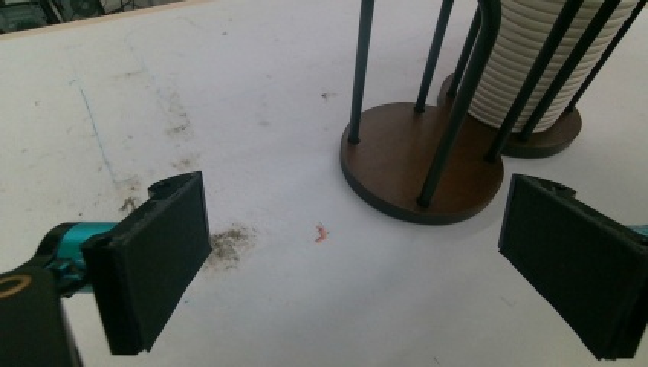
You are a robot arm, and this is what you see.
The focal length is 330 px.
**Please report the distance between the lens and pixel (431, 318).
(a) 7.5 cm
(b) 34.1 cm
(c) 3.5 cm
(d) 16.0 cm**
d

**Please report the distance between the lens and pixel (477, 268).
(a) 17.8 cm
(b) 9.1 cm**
a

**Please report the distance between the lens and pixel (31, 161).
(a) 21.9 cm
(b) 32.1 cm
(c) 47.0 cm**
a

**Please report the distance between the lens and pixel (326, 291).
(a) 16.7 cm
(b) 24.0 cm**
a

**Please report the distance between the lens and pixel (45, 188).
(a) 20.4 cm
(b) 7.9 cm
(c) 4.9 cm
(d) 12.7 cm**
a

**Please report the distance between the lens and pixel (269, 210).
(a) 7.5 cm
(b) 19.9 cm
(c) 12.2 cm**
b

